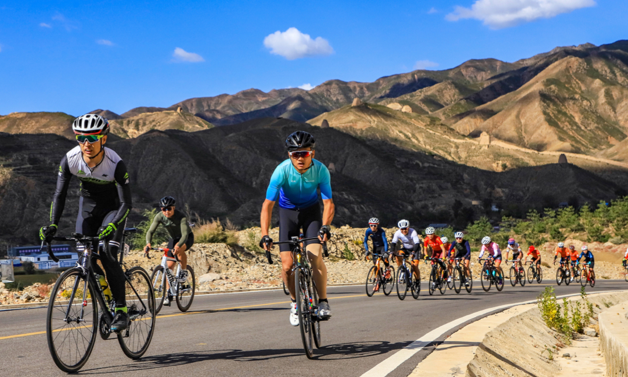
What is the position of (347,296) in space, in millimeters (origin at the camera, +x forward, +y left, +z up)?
(15908, -849, -2715)

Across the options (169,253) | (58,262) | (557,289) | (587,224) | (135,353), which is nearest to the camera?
(58,262)

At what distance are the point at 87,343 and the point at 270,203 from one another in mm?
2183

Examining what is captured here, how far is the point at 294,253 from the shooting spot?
20.6ft

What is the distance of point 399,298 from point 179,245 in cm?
619

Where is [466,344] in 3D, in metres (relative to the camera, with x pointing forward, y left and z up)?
(7.01, -1.68, -1.72)

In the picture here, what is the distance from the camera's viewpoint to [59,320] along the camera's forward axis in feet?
17.3

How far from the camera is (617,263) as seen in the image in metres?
45.0

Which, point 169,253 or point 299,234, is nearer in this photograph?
point 299,234

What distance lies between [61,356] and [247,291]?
1221 cm

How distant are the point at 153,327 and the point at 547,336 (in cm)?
715

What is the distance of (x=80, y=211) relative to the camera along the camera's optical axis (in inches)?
225

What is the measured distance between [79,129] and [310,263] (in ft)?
8.43

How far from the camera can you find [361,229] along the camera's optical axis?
36280 mm

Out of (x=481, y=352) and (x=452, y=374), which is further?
(x=481, y=352)

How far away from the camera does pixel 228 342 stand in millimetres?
7369

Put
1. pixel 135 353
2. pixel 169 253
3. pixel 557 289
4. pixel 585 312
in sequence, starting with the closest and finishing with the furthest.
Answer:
pixel 135 353
pixel 169 253
pixel 585 312
pixel 557 289

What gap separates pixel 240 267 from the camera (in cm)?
2658

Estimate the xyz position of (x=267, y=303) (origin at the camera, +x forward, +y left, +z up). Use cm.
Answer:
(1317, 98, -240)

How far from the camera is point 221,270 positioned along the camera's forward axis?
26077 mm

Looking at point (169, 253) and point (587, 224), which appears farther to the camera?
point (587, 224)

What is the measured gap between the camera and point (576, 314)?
1220 centimetres

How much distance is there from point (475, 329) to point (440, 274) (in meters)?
9.14
